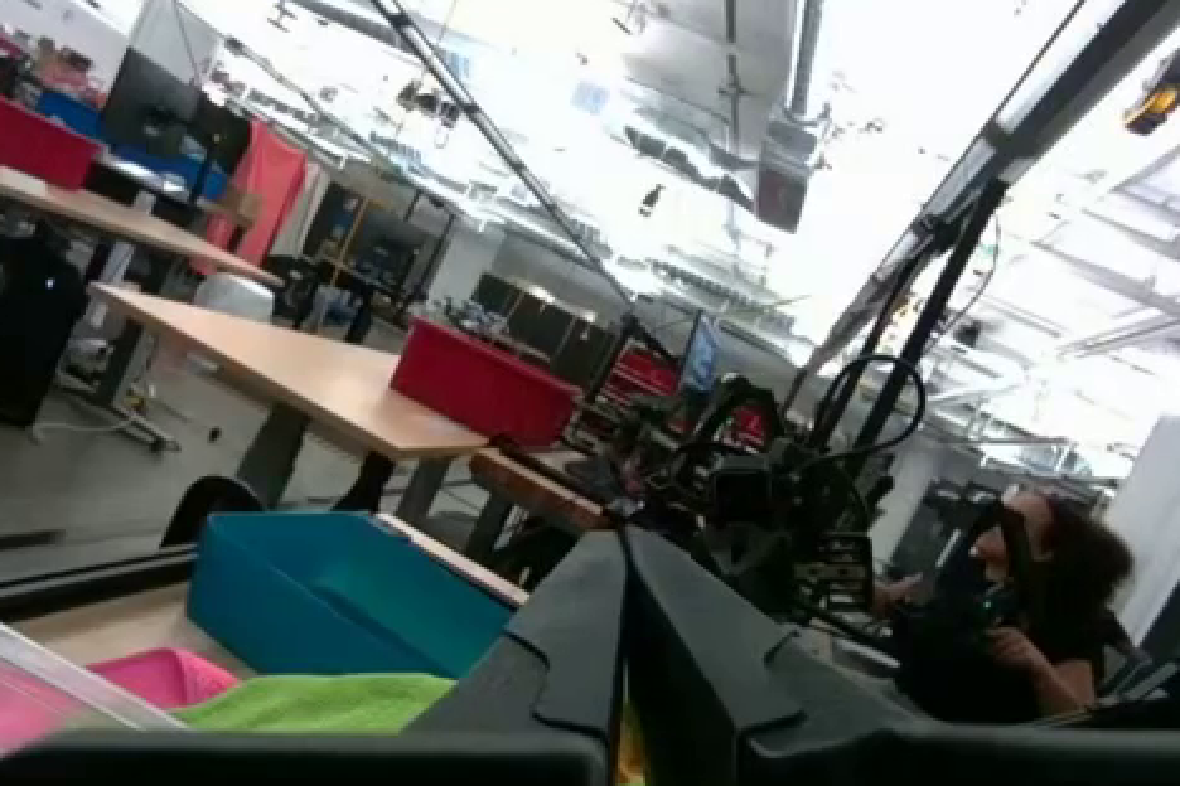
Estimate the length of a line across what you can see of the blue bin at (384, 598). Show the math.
True size ≈ 23.1 cm
Edge pixels: (190, 591), (495, 597)
Size in the image = √((495 − 190)² + (597 − 591)²) = 305 px
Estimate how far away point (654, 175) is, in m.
5.290
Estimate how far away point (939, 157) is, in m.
4.275
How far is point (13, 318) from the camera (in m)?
2.980
